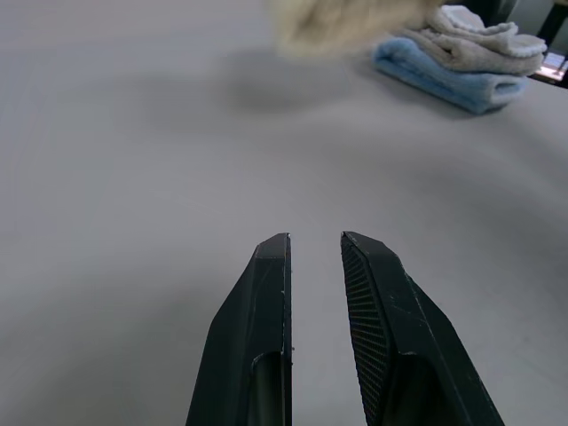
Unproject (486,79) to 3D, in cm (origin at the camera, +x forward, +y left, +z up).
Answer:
(36.4, -21.3, 14.3)

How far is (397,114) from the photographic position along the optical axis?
13.55 inches

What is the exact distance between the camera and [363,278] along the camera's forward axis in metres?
0.074

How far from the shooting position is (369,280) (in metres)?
0.071

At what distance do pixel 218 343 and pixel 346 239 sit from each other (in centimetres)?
4.5

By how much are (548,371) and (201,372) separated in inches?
6.74

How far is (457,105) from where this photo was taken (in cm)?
38.6

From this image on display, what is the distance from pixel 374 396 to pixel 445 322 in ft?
0.064

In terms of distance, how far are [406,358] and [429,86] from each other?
40.9 cm

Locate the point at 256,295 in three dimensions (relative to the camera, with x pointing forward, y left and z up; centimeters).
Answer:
(6.8, 0.5, -1.6)

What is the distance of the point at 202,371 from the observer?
0.191 feet

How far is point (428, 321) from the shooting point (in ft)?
0.209

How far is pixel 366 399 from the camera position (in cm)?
7.3

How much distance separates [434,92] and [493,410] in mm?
408

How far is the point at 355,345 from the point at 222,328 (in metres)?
0.034

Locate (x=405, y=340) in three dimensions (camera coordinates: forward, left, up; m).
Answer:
(0.060, -0.021, -0.022)

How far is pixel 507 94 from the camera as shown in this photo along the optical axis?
0.380m

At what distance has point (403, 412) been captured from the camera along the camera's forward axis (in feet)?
0.207
